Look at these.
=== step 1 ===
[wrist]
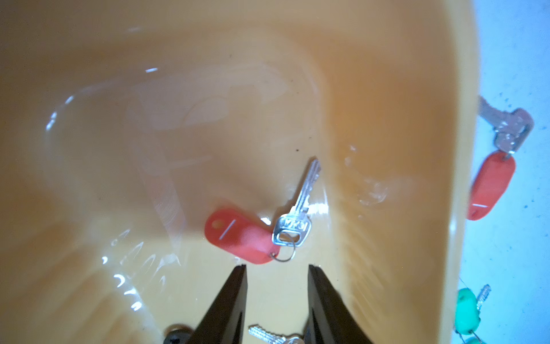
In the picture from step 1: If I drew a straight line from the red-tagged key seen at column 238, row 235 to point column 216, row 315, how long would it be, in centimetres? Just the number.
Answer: 5.2
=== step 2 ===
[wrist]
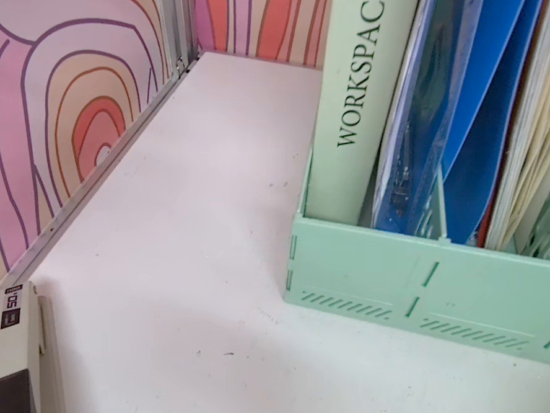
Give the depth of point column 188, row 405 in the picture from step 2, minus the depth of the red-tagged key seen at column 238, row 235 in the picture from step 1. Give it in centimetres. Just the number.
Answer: 14.9
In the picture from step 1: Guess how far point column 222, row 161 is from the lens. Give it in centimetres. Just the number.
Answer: 10.3
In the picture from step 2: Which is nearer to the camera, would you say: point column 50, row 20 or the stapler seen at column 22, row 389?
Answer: stapler seen at column 22, row 389
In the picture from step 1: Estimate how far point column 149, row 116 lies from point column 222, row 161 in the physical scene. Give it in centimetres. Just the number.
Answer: 3.9
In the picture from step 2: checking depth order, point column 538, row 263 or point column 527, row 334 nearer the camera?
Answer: point column 538, row 263
